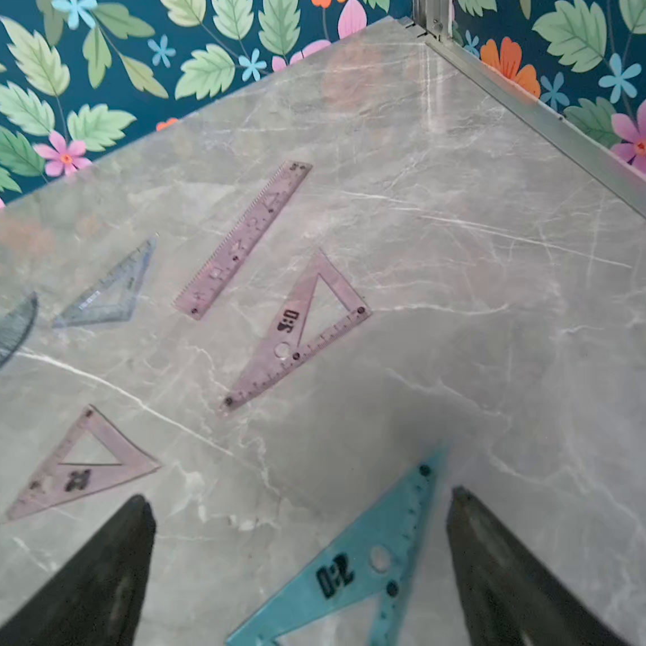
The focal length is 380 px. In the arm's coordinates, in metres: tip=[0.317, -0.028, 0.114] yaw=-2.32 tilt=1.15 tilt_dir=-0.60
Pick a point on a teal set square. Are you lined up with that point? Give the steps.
Teal set square: at (404, 514)
Where the gripper would land if lowered straight down: (364, 559)
Error right in the image ≈ 0.021 m
Error up in the image ≈ 0.017 m
Image right, in the arm's axes = (cos(yaw), sin(yaw)) = (cos(-2.32), sin(-2.32)) = (-0.681, -0.732)
Image up, in the arm's axes = (-sin(yaw), cos(yaw)) = (0.732, -0.681)
Move = error right × image right + error up × image up = 0.021 × (-0.681, -0.732) + 0.017 × (0.732, -0.681) = (-0.002, -0.027) m
Target = tip + move = (0.317, -0.028) + (-0.002, -0.027) = (0.315, -0.055) m
Length of the move = √((-0.002)² + (-0.027)²) = 0.027 m
Lined up (within 0.02 m)? 0.027 ≥ 0.02, so no
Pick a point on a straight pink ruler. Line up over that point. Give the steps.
Straight pink ruler: at (240, 243)
Where the gripper would land if lowered straight down: (364, 559)
Error right in the image ≈ -0.074 m
Error up in the image ≈ 0.204 m
Image right, in the arm's axes = (cos(yaw), sin(yaw)) = (cos(-2.32), sin(-2.32)) = (-0.681, -0.732)
Image up, in the arm's axes = (-sin(yaw), cos(yaw)) = (0.732, -0.681)
Move = error right × image right + error up × image up = -0.074 × (-0.681, -0.732) + 0.204 × (0.732, -0.681) = (0.200, -0.085) m
Target = tip + move = (0.317, -0.028) + (0.200, -0.085) = (0.517, -0.113) m
Length of the move = √(0.200² + (-0.085)²) = 0.217 m
Lined up before moving (within 0.02 m)? 0.217 ≥ 0.02, so no
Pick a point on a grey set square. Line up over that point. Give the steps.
Grey set square: at (97, 313)
Where the gripper would land if lowered straight down: (364, 559)
Error right in the image ≈ -0.202 m
Error up in the image ≈ 0.166 m
Image right, in the arm's axes = (cos(yaw), sin(yaw)) = (cos(-2.32), sin(-2.32)) = (-0.681, -0.732)
Image up, in the arm's axes = (-sin(yaw), cos(yaw)) = (0.732, -0.681)
Move = error right × image right + error up × image up = -0.202 × (-0.681, -0.732) + 0.166 × (0.732, -0.681) = (0.259, 0.035) m
Target = tip + move = (0.317, -0.028) + (0.259, 0.035) = (0.576, 0.007) m
Length of the move = √(0.259² + 0.035²) = 0.261 m
Lined up before moving (within 0.02 m)? 0.261 ≥ 0.02, so no
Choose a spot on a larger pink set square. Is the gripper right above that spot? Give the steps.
Larger pink set square: at (284, 336)
Where the gripper would land if lowered straight down: (364, 559)
Error right in the image ≈ -0.037 m
Error up in the image ≈ 0.116 m
Image right, in the arm's axes = (cos(yaw), sin(yaw)) = (cos(-2.32), sin(-2.32)) = (-0.681, -0.732)
Image up, in the arm's axes = (-sin(yaw), cos(yaw)) = (0.732, -0.681)
Move = error right × image right + error up × image up = -0.037 × (-0.681, -0.732) + 0.116 × (0.732, -0.681) = (0.110, -0.052) m
Target = tip + move = (0.317, -0.028) + (0.110, -0.052) = (0.427, -0.080) m
Length of the move = √(0.110² + (-0.052)²) = 0.122 m
Lined up (within 0.02 m)? 0.122 ≥ 0.02, so no
